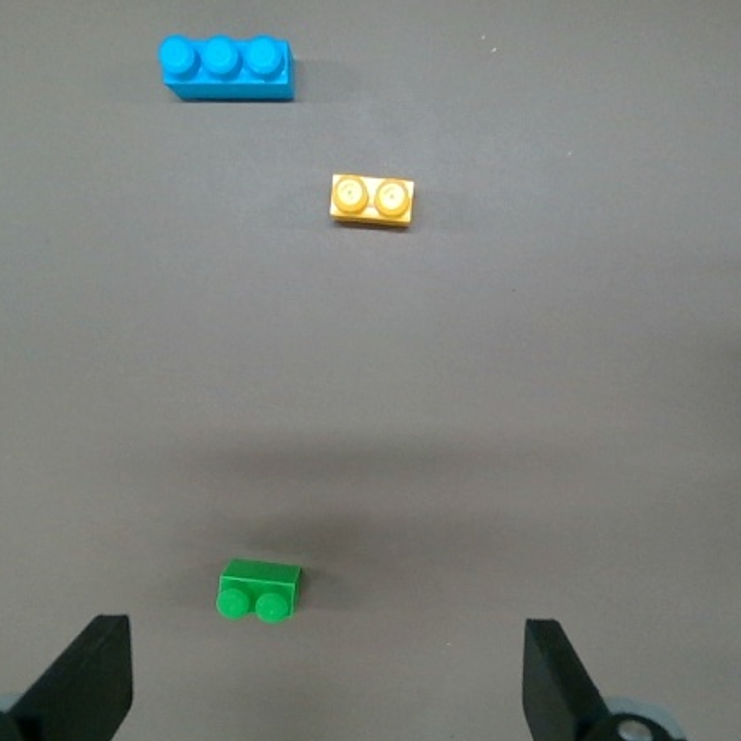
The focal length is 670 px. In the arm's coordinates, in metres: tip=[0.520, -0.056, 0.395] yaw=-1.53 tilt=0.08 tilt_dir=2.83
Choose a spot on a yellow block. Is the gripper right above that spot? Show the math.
Yellow block: at (373, 201)
Where the gripper would land: (372, 379)
Gap right in the picture ~ 0.005 m
Gap up in the picture ~ 0.142 m
Picture right, in the arm's axes = (cos(yaw), sin(yaw)) = (cos(-1.53), sin(-1.53)) = (0.041, -0.999)
Picture up, in the arm's axes = (-sin(yaw), cos(yaw)) = (0.999, 0.041)
Move = gap right * picture right + gap up * picture up = 0.005 * (0.041, -0.999) + 0.142 * (0.999, 0.041) = (0.142, 0.001) m
Goal = tip + move = (0.520, -0.056) + (0.142, 0.001) = (0.662, -0.055) m
Length of the move = sqrt(0.142**2 + 0.001**2) = 0.142 m
Lined up (within 0.02 m)? 0.142 >= 0.02, so no
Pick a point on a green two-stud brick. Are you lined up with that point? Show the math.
Green two-stud brick: at (254, 587)
Where the gripper would land: (372, 379)
Gap right in the picture ~ -0.099 m
Gap up in the picture ~ -0.164 m
Picture right, in the arm's axes = (cos(yaw), sin(yaw)) = (cos(-1.53), sin(-1.53)) = (0.041, -0.999)
Picture up, in the arm's axes = (-sin(yaw), cos(yaw)) = (0.999, 0.041)
Move = gap right * picture right + gap up * picture up = -0.099 * (0.041, -0.999) + (-0.164) * (0.999, 0.041) = (-0.168, 0.092) m
Goal = tip + move = (0.520, -0.056) + (-0.168, 0.092) = (0.352, 0.036) m
Length of the move = sqrt((-0.168)**2 + 0.092**2) = 0.192 m
Lined up (within 0.02 m)? 0.192 >= 0.02, so no
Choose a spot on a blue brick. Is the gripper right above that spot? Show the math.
Blue brick: at (220, 66)
Where the gripper would land: (372, 379)
Gap right in the picture ~ -0.103 m
Gap up in the picture ~ 0.239 m
Picture right, in the arm's axes = (cos(yaw), sin(yaw)) = (cos(-1.53), sin(-1.53)) = (0.041, -0.999)
Picture up, in the arm's axes = (-sin(yaw), cos(yaw)) = (0.999, 0.041)
Move = gap right * picture right + gap up * picture up = -0.103 * (0.041, -0.999) + 0.239 * (0.999, 0.041) = (0.235, 0.113) m
Goal = tip + move = (0.520, -0.056) + (0.235, 0.113) = (0.755, 0.057) m
Length of the move = sqrt(0.235**2 + 0.113**2) = 0.261 m
Lined up (within 0.02 m)? 0.261 >= 0.02, so no
